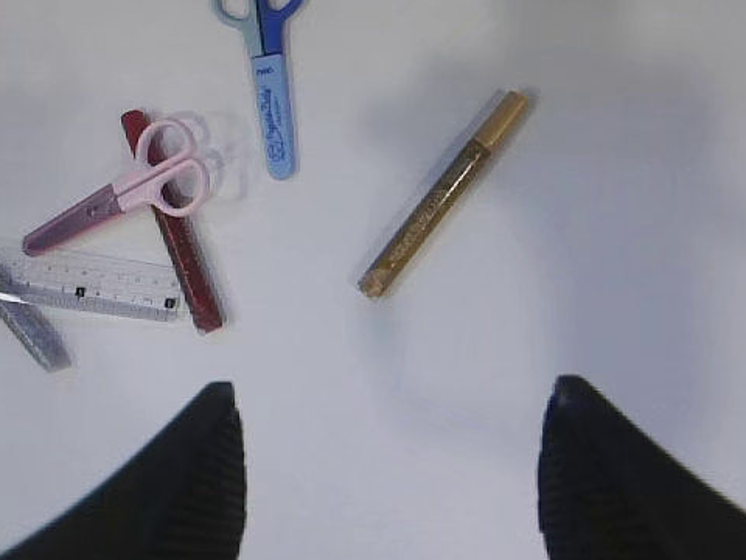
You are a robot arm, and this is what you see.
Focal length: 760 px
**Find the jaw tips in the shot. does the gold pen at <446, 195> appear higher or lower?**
higher

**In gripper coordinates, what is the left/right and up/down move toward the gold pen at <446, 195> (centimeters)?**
3.5 to the right; 6.7 down

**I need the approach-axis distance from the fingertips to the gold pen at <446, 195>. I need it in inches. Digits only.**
10.5

